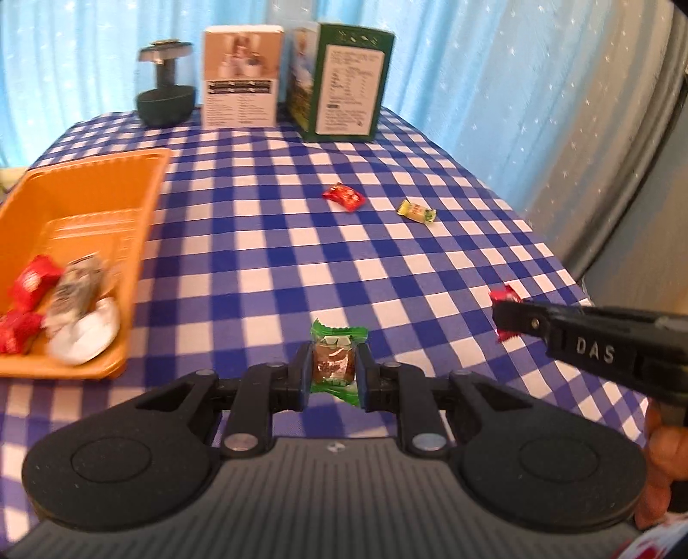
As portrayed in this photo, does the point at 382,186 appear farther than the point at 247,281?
Yes

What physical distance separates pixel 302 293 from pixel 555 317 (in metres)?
0.206

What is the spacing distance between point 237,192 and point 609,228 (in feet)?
4.226

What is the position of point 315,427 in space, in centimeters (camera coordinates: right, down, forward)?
(-1.4, 10.6, 20.1)

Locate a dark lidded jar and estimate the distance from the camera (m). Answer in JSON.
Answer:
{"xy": [166, 92], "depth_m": 0.473}

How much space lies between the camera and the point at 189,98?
49.5 centimetres

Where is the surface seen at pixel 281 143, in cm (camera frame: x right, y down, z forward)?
(-8.5, -20.3, 47.6)

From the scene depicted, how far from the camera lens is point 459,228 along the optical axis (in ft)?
1.300

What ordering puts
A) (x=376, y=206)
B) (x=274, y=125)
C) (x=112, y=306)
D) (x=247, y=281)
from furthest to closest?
1. (x=274, y=125)
2. (x=376, y=206)
3. (x=247, y=281)
4. (x=112, y=306)

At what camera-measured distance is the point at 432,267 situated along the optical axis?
1.094 feet

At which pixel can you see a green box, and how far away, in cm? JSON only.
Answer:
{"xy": [344, 81], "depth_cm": 43.8}

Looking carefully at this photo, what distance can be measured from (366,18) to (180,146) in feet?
1.728

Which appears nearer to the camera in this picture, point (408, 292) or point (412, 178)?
point (408, 292)

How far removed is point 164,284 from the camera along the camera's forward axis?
0.262 meters

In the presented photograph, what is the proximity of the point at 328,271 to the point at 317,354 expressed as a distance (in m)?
0.169

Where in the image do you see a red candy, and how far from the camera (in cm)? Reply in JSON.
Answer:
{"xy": [344, 197], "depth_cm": 37.7}

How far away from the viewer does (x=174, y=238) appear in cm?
30.4

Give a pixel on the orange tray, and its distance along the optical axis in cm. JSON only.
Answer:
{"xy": [107, 222], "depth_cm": 30.1}

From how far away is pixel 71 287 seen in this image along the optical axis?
0.207m

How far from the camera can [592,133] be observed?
766mm

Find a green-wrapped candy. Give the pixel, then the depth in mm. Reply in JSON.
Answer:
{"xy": [334, 361], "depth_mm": 138}

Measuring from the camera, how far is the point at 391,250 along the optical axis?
0.343m

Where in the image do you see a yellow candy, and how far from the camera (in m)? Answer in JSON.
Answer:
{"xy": [416, 210], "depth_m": 0.387}
